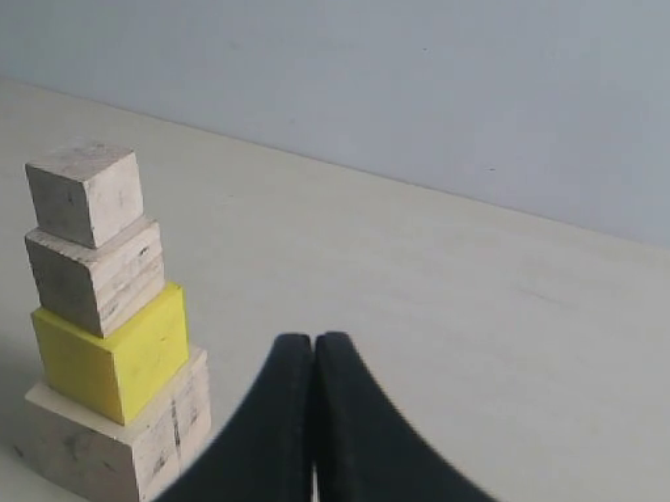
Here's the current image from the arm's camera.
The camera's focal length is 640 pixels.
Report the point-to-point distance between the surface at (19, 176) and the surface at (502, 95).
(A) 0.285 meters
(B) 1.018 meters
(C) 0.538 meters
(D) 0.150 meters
C
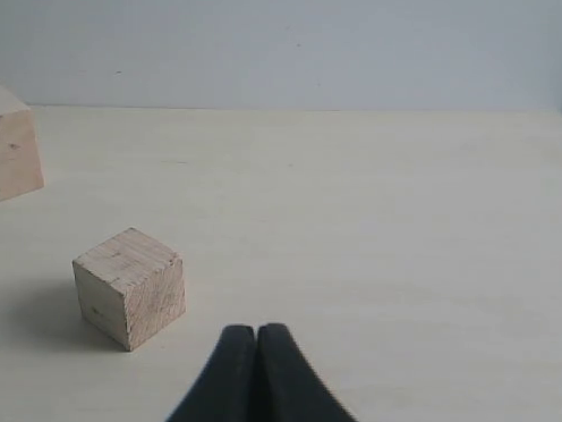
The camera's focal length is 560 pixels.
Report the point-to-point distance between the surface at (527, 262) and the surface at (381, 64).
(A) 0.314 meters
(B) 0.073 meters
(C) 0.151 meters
A
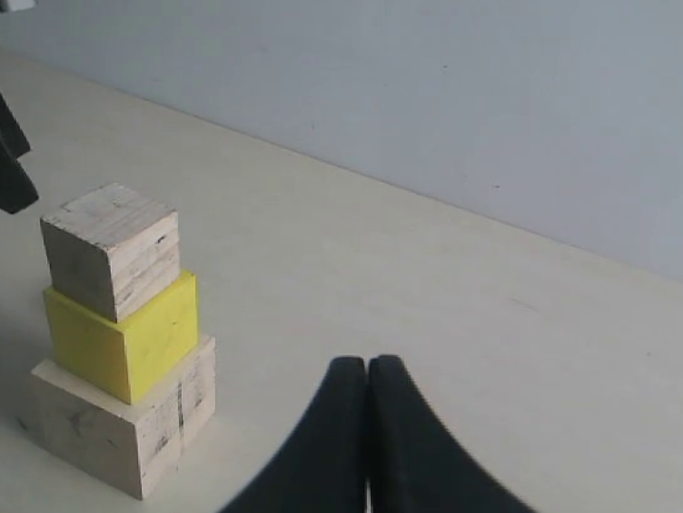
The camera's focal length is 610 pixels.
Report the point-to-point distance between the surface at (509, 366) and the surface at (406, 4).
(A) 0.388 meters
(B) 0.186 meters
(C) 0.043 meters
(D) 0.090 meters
A
